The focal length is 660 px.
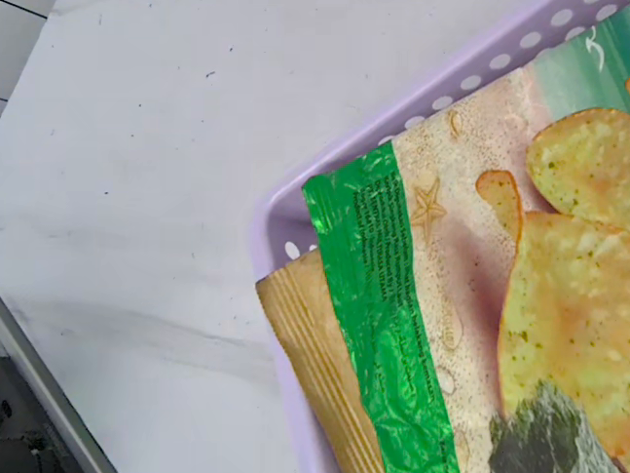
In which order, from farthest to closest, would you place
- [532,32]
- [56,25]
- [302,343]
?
[56,25]
[302,343]
[532,32]

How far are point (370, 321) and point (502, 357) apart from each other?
56 mm

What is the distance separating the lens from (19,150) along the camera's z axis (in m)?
0.63

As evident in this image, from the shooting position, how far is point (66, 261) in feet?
1.82

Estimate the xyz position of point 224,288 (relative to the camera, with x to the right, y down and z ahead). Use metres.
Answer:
(-0.050, 0.027, 0.439)

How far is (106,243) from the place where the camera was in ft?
1.72

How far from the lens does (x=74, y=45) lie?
0.60 m

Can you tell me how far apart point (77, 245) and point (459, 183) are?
1.264 ft

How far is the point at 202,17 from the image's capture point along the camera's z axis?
49.6 cm

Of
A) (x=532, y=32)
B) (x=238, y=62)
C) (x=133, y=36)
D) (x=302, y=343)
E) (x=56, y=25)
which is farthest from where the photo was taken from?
(x=56, y=25)

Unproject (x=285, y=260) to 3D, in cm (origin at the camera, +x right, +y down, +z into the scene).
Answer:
(-1.0, 0.9, 30.6)

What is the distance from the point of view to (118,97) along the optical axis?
54.6cm

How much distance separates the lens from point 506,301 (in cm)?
21.6

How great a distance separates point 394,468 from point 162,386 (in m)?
0.26

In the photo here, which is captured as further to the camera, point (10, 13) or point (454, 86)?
point (10, 13)

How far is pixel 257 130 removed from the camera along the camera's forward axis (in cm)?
44.0

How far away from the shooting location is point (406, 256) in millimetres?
244

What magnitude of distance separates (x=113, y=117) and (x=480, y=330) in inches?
15.82

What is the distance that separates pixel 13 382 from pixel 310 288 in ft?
1.17

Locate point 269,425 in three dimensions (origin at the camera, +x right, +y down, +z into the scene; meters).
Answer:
(-0.020, 0.096, 0.399)

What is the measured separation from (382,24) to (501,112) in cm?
17.8

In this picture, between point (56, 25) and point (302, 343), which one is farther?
point (56, 25)

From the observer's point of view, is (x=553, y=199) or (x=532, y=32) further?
(x=532, y=32)
